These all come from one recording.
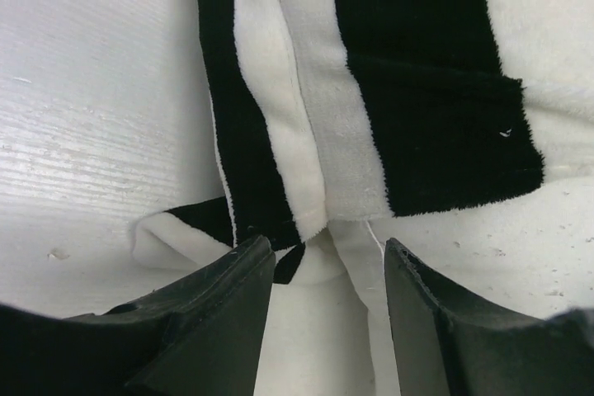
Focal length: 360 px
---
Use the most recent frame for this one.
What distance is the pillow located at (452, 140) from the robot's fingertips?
7.9 cm
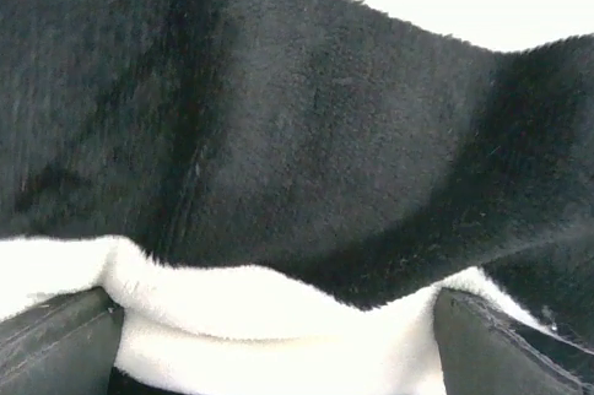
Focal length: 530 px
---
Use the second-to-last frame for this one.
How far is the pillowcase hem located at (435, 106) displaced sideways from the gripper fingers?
Right: 5.1 cm
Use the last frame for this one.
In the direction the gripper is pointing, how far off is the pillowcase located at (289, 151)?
1.5 cm
